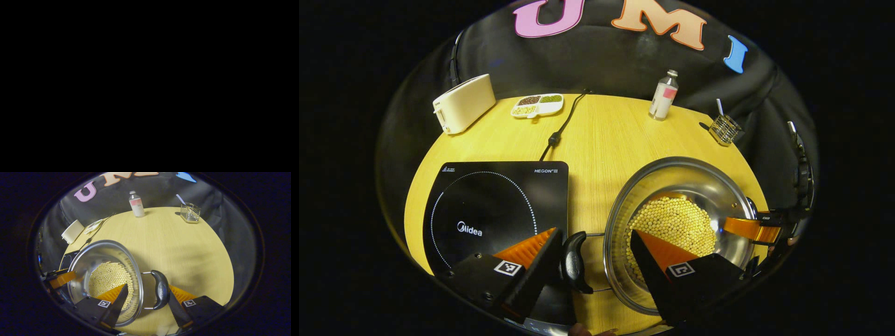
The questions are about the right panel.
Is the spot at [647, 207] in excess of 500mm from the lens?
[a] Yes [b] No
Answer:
b
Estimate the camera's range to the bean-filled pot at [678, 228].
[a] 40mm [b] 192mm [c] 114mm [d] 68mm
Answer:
b
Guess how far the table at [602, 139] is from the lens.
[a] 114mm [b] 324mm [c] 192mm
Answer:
b
